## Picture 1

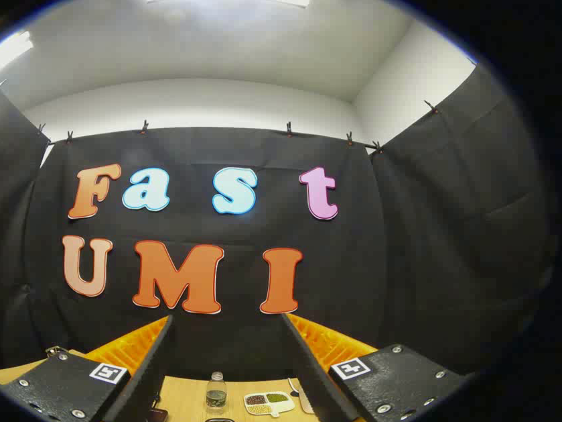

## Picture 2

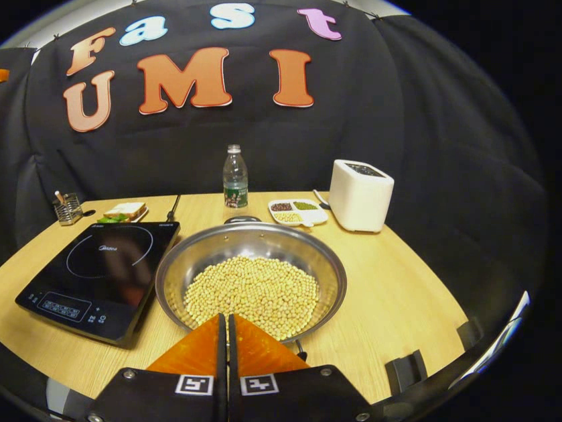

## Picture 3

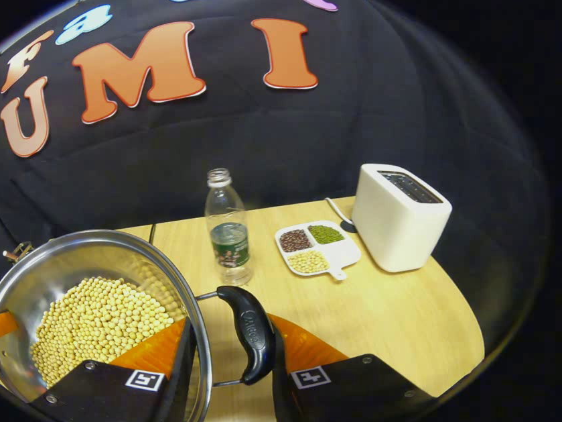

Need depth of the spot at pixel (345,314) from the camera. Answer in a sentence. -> I'd estimate 294 mm.
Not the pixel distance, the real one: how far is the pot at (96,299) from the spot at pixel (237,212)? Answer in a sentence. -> I'd say 217 mm.
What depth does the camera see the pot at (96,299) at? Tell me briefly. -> About 140 mm.
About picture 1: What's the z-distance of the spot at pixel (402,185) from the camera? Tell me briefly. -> 936 mm or so.
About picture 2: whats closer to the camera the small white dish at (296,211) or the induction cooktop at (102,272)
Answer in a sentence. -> The induction cooktop is nearer the lens.
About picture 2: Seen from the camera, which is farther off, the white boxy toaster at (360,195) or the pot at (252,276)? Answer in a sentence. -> It would be the white boxy toaster.
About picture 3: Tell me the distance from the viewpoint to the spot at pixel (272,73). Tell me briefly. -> Maybe 463 mm.
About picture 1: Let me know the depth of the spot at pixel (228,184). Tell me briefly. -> Around 844 mm.
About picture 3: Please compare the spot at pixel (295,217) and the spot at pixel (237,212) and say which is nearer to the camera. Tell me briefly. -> Closer: the spot at pixel (237,212)
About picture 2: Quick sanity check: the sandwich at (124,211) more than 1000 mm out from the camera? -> No.
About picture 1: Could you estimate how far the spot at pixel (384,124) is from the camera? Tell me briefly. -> Close to 1983 mm.
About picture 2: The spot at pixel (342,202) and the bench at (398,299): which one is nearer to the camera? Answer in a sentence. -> The bench at (398,299) is the nearer one.
